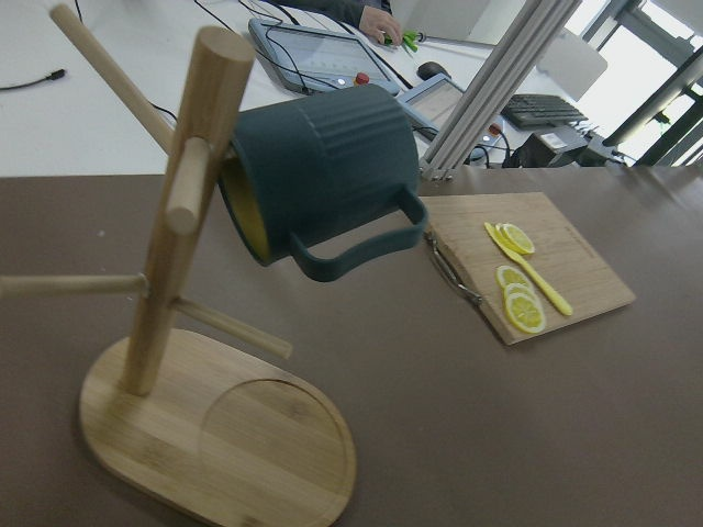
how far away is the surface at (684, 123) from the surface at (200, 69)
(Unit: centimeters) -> 141.9 centimeters
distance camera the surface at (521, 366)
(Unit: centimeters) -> 60.3 centimeters
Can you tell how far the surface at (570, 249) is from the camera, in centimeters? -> 80.9 centimeters
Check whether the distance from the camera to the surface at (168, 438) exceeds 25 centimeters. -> yes
